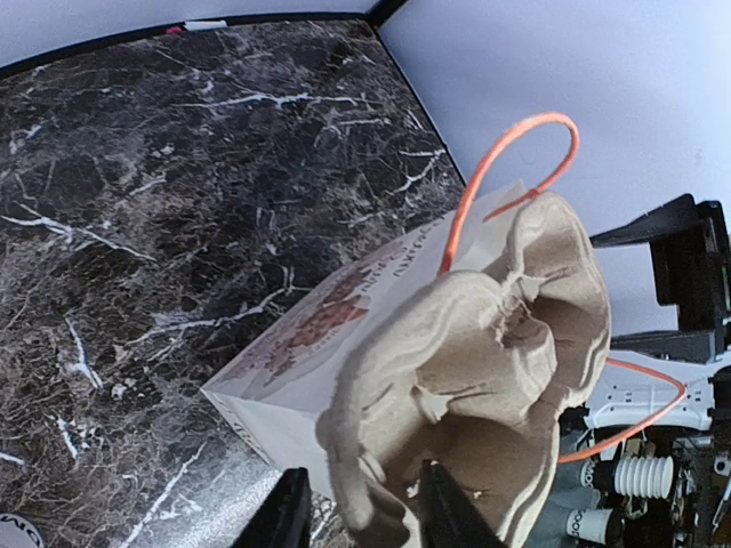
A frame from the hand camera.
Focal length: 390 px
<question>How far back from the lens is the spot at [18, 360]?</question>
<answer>25.7 cm.</answer>
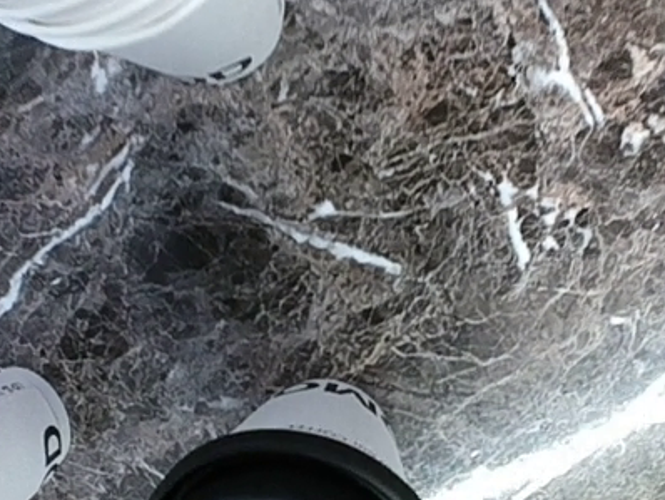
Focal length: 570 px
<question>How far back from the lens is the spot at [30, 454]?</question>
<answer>22.2 cm.</answer>
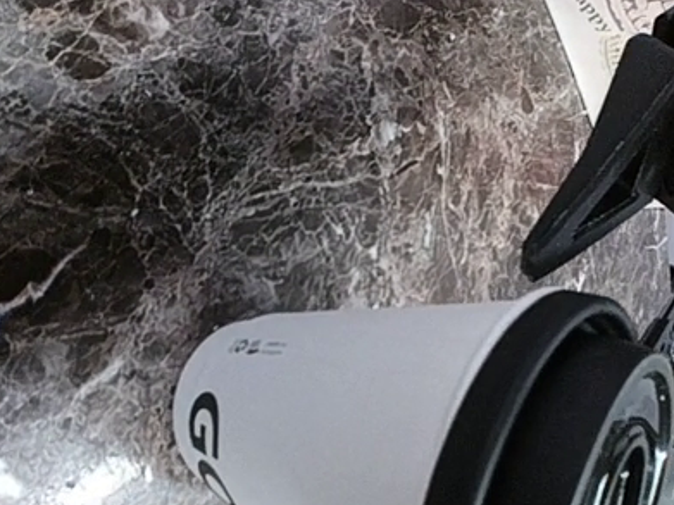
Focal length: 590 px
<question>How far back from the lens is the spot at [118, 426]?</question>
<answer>16.2 cm.</answer>
